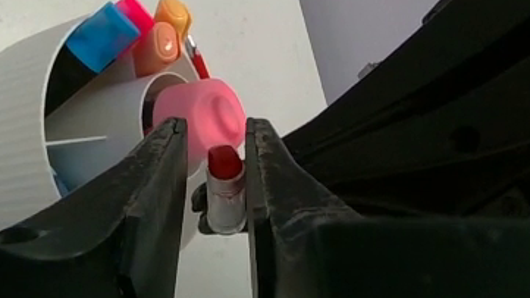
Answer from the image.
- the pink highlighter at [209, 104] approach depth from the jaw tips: 0.090 m.
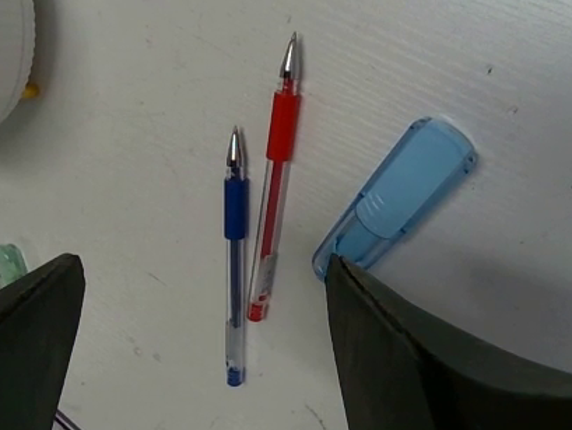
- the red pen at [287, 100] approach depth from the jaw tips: 0.100 m.
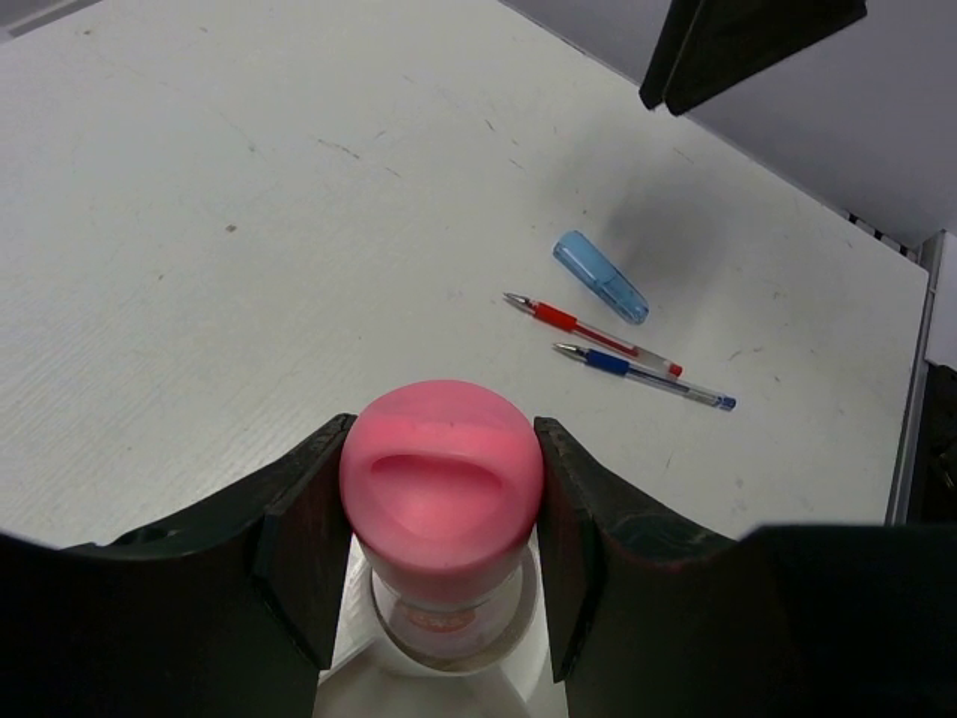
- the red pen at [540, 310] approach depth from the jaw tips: 0.207 m.
